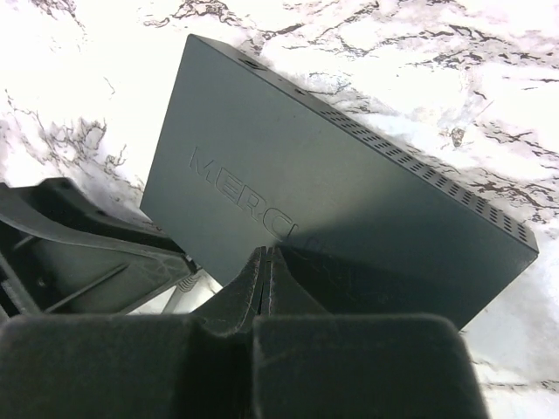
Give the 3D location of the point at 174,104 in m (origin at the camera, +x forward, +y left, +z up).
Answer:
(0.162, 0.051, 0.051)

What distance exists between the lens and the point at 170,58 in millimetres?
191

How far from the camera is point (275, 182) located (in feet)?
0.463

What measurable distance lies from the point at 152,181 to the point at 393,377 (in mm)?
175

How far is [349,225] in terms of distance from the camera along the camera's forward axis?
127mm

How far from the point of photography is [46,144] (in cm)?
28.5

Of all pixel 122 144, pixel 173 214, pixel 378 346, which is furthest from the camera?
pixel 122 144

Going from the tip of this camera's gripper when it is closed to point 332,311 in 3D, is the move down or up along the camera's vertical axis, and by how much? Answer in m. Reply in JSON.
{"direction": "down", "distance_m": 0.021}

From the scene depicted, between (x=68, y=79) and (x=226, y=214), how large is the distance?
0.607 ft

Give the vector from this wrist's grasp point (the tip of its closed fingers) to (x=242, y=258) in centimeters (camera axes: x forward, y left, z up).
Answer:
(1.3, 1.3, -0.3)

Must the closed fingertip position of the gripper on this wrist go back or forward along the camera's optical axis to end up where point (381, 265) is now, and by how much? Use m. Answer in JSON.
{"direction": "back", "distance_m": 0.026}

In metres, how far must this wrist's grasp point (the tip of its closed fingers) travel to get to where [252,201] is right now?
0.025

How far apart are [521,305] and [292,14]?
0.495 feet

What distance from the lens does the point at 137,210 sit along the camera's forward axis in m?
0.239

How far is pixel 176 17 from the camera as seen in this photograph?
18.3 cm

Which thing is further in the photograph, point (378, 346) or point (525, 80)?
point (525, 80)

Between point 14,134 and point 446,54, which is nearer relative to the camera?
point 446,54

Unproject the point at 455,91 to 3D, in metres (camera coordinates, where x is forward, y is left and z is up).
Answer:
(0.124, -0.063, 0.044)

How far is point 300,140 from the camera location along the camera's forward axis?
13.1 centimetres

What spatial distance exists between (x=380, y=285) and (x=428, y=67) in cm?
8.3

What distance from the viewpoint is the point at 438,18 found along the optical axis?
12.1 cm

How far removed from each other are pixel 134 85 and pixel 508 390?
0.249 m

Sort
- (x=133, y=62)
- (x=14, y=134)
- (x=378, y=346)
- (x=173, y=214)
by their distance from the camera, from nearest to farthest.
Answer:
(x=378, y=346), (x=173, y=214), (x=133, y=62), (x=14, y=134)

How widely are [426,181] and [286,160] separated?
0.174 feet

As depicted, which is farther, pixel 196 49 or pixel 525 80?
pixel 196 49

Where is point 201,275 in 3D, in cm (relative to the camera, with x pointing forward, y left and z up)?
(21.8, 5.1, -4.1)

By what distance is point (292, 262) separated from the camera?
5.71 inches
